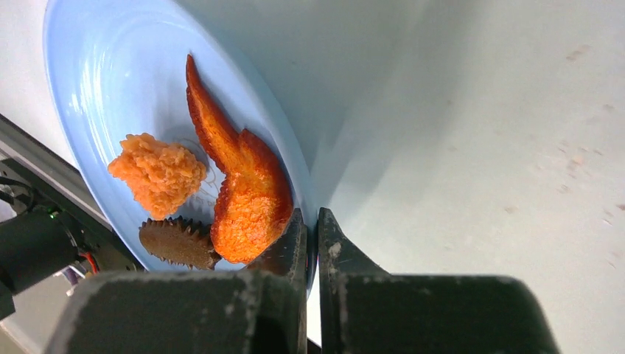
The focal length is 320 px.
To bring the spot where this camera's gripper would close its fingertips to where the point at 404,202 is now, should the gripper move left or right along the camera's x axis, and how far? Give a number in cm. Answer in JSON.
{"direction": "right", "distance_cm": 4.3}

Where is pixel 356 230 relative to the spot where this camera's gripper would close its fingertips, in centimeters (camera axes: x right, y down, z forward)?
(2.3, 1.1, 2.2)

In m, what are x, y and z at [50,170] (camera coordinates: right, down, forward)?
(-0.254, -0.007, 0.301)

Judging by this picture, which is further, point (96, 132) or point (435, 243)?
point (96, 132)

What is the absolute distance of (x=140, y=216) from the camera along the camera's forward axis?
0.726ft

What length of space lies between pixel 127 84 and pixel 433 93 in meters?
0.164

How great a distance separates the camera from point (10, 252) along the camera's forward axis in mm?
261

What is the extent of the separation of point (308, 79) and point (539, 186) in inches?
4.25

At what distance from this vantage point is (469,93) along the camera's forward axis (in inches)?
4.84

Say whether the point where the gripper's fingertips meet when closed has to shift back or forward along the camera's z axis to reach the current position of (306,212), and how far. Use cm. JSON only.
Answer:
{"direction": "back", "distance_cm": 2.4}

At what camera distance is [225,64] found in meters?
0.135

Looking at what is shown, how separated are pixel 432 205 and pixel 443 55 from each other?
0.065m

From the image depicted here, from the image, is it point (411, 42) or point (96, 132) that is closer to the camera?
point (411, 42)

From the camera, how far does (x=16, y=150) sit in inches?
12.33

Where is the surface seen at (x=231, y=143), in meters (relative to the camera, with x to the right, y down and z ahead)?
(-0.038, -0.016, 0.143)

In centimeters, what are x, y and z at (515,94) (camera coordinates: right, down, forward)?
(7.4, -3.1, 11.6)

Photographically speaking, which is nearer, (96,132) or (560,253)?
(560,253)

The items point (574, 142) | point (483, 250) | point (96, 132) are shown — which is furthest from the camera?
point (96, 132)

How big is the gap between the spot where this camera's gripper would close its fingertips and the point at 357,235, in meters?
0.036

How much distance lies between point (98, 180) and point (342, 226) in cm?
17.1

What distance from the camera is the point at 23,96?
27.4 cm

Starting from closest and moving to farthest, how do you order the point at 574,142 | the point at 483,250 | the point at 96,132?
the point at 574,142, the point at 483,250, the point at 96,132

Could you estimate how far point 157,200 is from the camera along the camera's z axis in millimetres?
161

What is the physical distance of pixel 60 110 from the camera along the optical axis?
191mm

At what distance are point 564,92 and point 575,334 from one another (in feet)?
0.354

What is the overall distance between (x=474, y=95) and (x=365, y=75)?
0.146 ft

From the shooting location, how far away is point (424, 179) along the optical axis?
0.472 ft
